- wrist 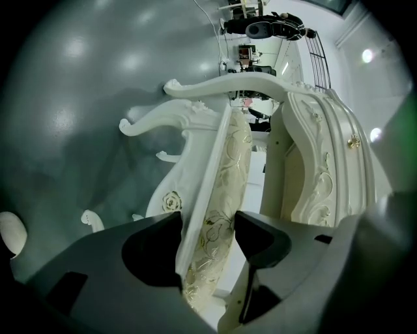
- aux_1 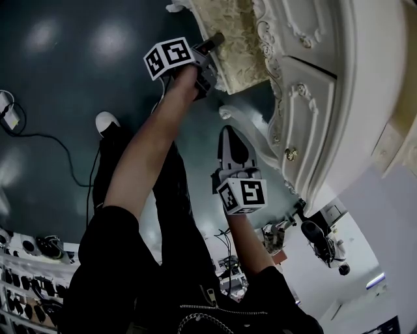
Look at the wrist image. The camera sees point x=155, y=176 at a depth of forty-eight centimetres.
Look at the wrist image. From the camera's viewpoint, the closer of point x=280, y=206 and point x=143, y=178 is point x=280, y=206.
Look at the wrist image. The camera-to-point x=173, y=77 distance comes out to forty-five centimetres.
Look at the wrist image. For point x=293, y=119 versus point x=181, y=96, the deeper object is point x=181, y=96.
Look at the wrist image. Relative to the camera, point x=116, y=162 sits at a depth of thirty centimetres.
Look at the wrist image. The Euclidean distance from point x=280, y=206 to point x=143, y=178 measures sixty-three centimetres.
